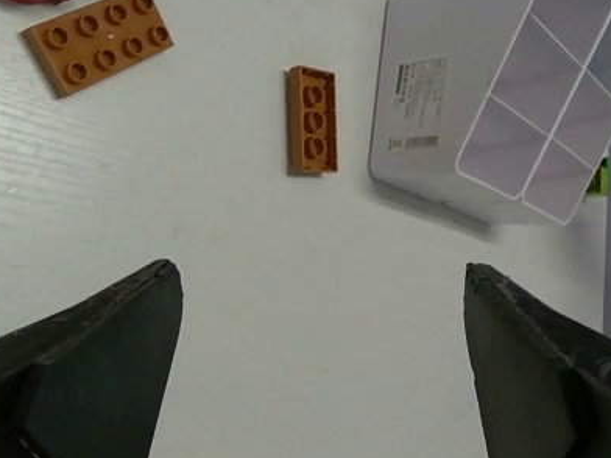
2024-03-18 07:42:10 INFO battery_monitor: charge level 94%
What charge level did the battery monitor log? The battery monitor logged a charge level of 94%.
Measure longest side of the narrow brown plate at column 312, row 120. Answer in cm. About 6.6 cm
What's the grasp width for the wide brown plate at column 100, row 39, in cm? About 3.0 cm
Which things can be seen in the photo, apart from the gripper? Two brown toy bricks, a pale grey box-like object with a label, and bits of red and green objects at the edges
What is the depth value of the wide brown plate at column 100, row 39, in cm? About 27.5 cm
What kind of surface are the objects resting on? A plain, whitish flat surface
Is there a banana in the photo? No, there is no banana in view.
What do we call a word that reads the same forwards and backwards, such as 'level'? A palindrome
